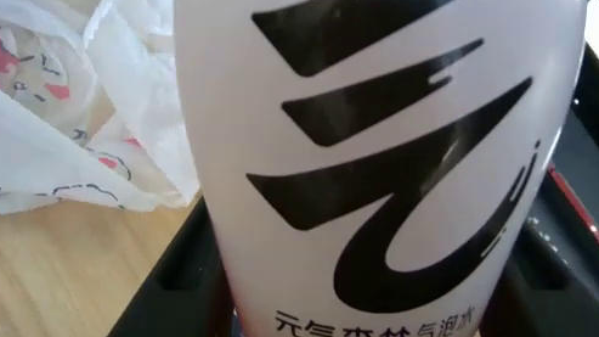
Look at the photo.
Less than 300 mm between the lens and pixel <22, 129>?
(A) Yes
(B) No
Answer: A
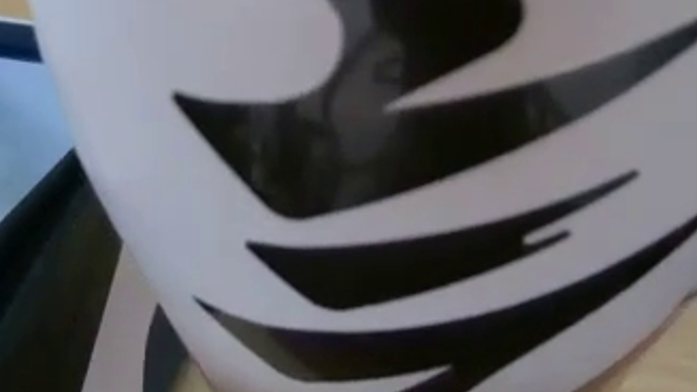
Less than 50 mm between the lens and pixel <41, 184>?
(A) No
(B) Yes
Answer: A
